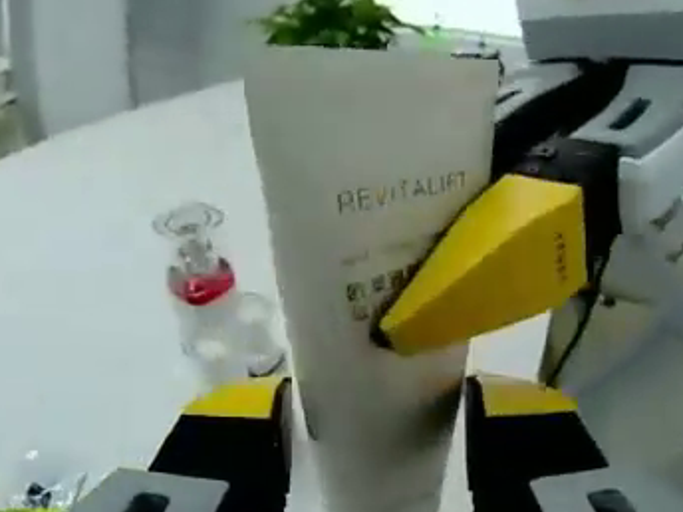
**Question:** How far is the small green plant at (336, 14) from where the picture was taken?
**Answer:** 883 millimetres.

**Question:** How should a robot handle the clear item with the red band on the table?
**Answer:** Gently, keeping it upright.

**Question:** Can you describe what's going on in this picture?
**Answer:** A pale tube is held up close to the camera, with a yellow-tipped robotic finger across its front and two more black and yellow jaws below. Behind it is a white table with a clear item that has a red band. Green leaves show above the tube, and white and black robot parts are on the right.

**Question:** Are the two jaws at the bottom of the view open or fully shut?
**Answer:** Open, with a gap between them.

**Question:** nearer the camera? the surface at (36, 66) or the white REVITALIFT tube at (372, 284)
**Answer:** The white REVITALIFT tube at (372, 284).

